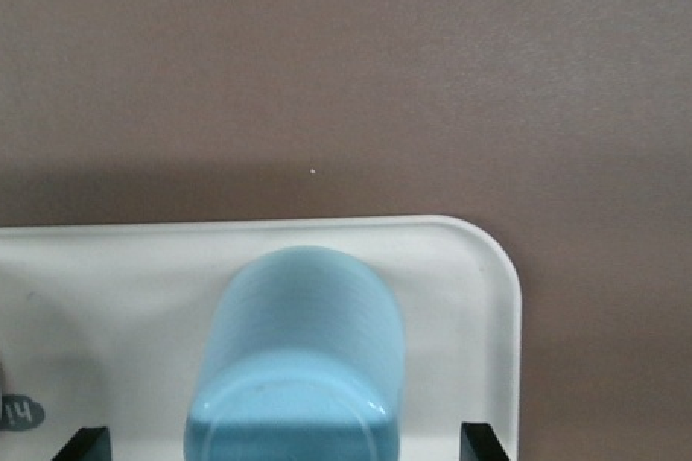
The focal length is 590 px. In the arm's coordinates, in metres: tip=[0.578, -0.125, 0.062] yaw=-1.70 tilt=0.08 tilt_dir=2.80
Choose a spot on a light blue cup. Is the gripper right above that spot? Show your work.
Light blue cup: pixel (292, 428)
Where the gripper would land: (288, 436)
Offset right in the image ≈ 0.003 m
Offset up in the image ≈ 0.013 m
Image right, in the arm's axes = (cos(yaw), sin(yaw)) = (cos(-1.70), sin(-1.70)) = (-0.129, -0.992)
Image up, in the arm's axes = (-sin(yaw), cos(yaw)) = (0.992, -0.129)
Move = offset right × image right + offset up × image up = 0.003 × (-0.129, -0.992) + 0.013 × (0.992, -0.129) = (0.013, -0.005) m
Goal = tip + move = (0.578, -0.125) + (0.013, -0.005) = (0.591, -0.130) m
Length of the move = √(0.013² + (-0.005)²) = 0.014 m
Lined up (within 0.02 m)? 0.014 < 0.02, so yes
